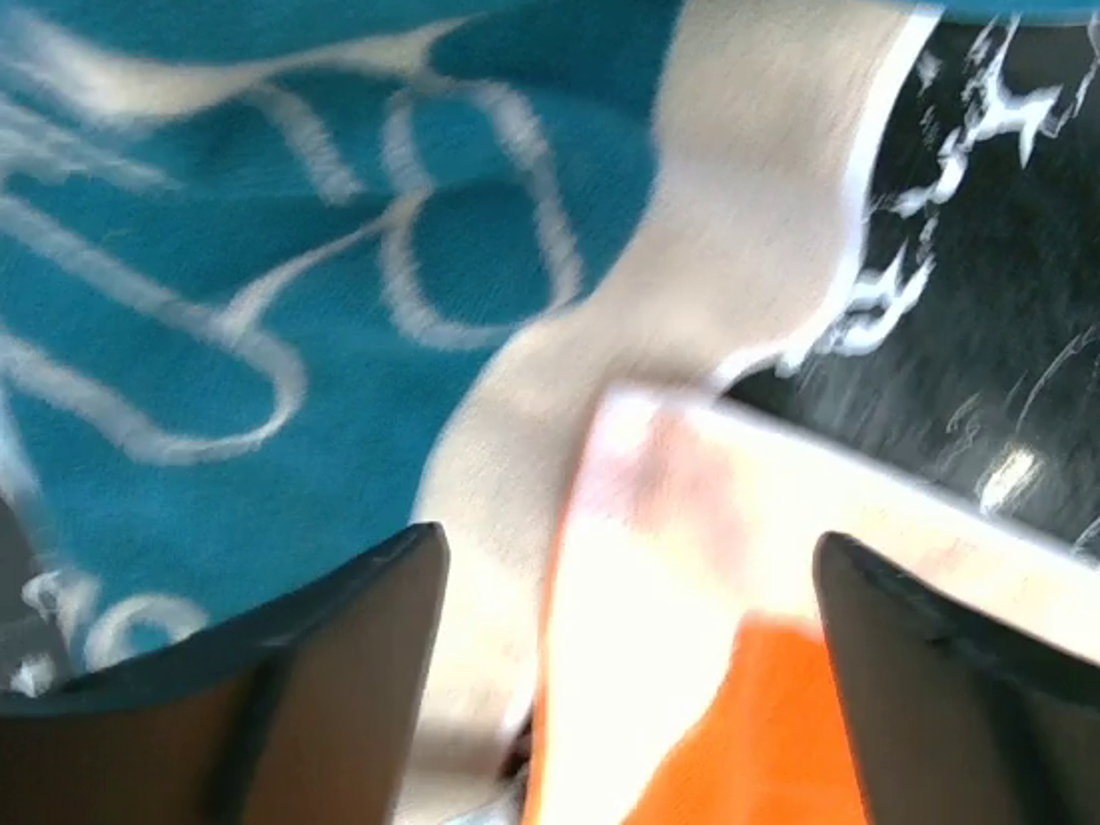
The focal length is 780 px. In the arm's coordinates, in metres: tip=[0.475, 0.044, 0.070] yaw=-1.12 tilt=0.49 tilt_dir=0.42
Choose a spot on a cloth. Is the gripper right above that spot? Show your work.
Cloth: pixel (697, 792)
Where the gripper would land: (629, 447)
Offset right in the image ≈ 0.022 m
Offset up in the image ≈ -0.115 m
Image right, in the arm's axes = (cos(yaw), sin(yaw)) = (cos(-1.12), sin(-1.12)) = (0.436, -0.900)
Image up, in the arm's axes = (-sin(yaw), cos(yaw)) = (0.900, 0.436)
Move = offset right × image right + offset up × image up = 0.022 × (0.436, -0.900) + (-0.115) × (0.900, 0.436) = (-0.094, -0.070) m
Target = tip + move = (0.475, 0.044) + (-0.094, -0.070) = (0.381, -0.026) m
Distance to move = √((-0.094)² + (-0.070)²) = 0.117 m
Lined up (within 0.02 m)? 0.117 ≥ 0.02, so no
